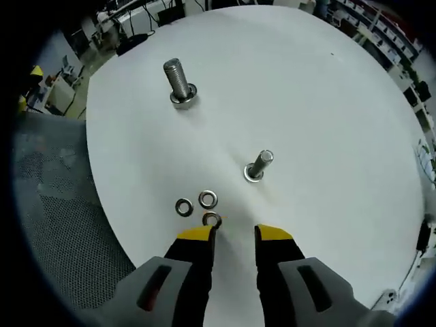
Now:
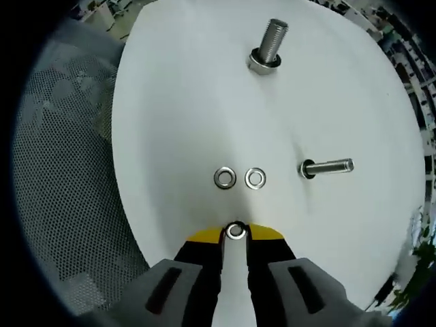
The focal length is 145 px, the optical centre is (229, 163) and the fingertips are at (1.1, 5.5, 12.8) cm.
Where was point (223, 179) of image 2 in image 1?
[183, 208]
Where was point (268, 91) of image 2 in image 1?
[195, 121]
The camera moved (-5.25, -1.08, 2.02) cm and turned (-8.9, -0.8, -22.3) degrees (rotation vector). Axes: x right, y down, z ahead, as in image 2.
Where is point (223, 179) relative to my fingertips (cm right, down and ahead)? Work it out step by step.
In image 1: (183, 208)
Lens distortion: too large to triangulate
Depth by eye ≈ 12.5 cm
Right of the camera = (x - centre x) * depth / focal length = (223 - 229) * 12.5 / 145 = -0.5 cm
Down from the camera = (y - centre y) * depth / focal length = (179 - 163) * 12.5 / 145 = 1.4 cm
From the fingertips = (right, down, depth) - fingertips = (-0.5, 1.4, 12.5) - (1.1, 5.5, 12.8) = (-1.6, -4.1, -0.3) cm
If I closed now, would that point be between the fingertips? no
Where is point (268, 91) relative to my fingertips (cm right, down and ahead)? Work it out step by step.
In image 1: (195, 121)
Lens distortion: too large to triangulate
Depth by eye ≈ 13.7 cm
Right of the camera ≈ 4.1 cm
Down from the camera ≈ -7.6 cm
From the fingertips = (right, down, depth) - fingertips = (4.1, -7.6, 13.7) - (1.1, 5.5, 12.8) = (3.0, -13.1, 0.9) cm
If I closed now, would that point be between the fingertips? no
